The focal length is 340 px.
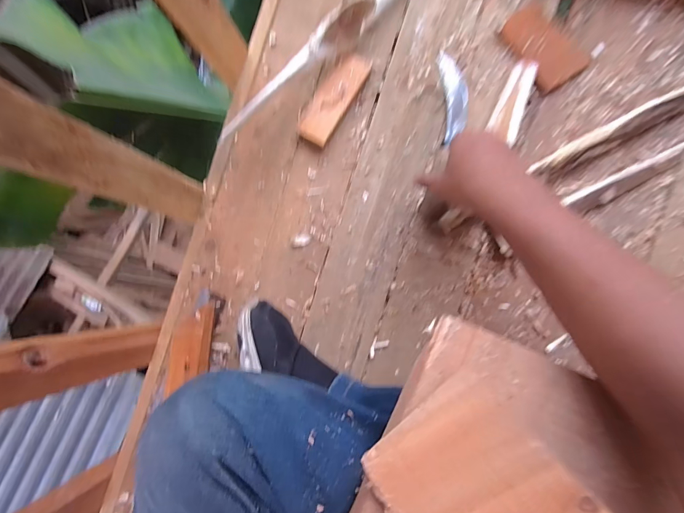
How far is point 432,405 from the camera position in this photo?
0.740ft

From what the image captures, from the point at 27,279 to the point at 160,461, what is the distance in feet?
5.798

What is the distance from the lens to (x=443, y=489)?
0.209m

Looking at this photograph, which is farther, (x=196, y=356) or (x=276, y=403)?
(x=196, y=356)

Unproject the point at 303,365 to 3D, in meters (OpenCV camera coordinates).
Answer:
(-0.043, 0.121, 0.381)

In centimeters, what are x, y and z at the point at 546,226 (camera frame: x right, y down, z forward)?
(14.9, -2.2, 25.0)

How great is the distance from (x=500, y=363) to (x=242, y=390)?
19.5 centimetres

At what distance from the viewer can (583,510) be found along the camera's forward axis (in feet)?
0.583

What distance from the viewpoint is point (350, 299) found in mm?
442

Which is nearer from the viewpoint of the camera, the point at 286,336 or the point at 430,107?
the point at 286,336

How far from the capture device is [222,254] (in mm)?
462

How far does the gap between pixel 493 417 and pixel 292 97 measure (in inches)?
16.72

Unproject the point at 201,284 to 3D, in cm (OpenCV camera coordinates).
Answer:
(-19.2, 3.8, 46.8)

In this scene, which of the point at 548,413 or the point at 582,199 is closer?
the point at 548,413

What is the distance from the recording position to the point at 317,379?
14.82 inches

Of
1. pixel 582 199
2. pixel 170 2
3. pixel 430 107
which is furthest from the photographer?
pixel 430 107

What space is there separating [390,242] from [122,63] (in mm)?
688

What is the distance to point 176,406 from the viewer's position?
0.851 ft

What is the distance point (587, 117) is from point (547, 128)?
47mm

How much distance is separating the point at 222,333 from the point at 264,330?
0.128 meters

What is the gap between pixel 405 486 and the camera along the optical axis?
21.8 centimetres

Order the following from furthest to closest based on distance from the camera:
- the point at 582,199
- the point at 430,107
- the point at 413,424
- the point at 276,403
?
1. the point at 430,107
2. the point at 582,199
3. the point at 276,403
4. the point at 413,424

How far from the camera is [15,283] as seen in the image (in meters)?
1.476
